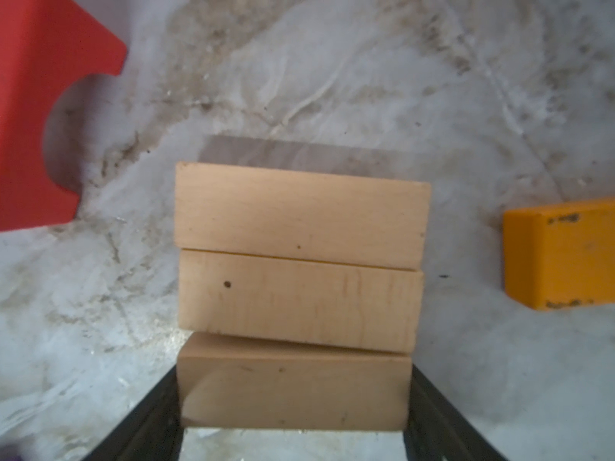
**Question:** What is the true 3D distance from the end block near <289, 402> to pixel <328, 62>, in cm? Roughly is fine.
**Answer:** It comes to 10 centimeters.

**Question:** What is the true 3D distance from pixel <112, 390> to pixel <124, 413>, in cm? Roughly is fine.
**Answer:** It comes to 1 centimeter.

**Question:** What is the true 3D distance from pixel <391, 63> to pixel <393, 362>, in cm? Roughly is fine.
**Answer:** It comes to 9 centimeters.

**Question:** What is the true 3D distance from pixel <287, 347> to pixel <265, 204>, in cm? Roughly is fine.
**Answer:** It comes to 4 centimeters.

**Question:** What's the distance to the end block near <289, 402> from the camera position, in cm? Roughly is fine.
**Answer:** 8 centimeters from the camera.

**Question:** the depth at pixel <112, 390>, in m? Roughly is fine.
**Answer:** About 0.10 meters.

